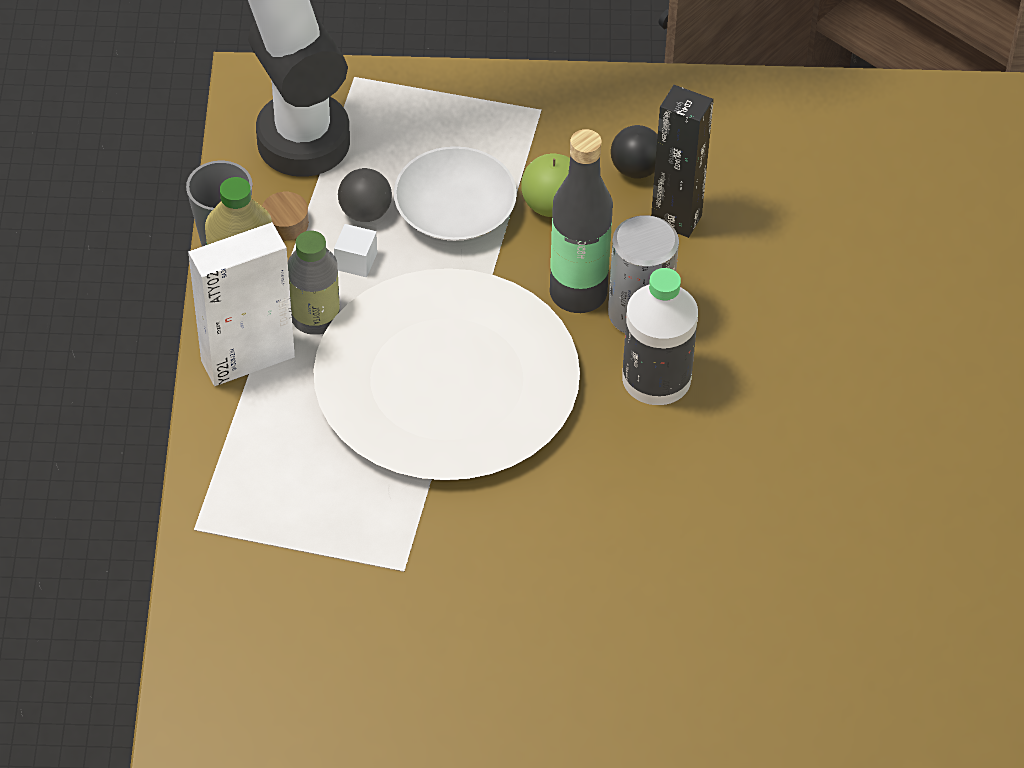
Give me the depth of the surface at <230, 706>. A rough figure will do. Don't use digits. two hundred sixty-eight centimetres
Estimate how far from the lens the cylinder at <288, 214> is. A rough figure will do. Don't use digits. three hundred one centimetres
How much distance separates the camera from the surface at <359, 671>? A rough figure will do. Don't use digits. two hundred seventy centimetres
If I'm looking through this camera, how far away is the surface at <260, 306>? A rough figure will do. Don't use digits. two hundred eighty-four centimetres
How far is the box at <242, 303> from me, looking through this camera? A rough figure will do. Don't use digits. two hundred eighty-two centimetres
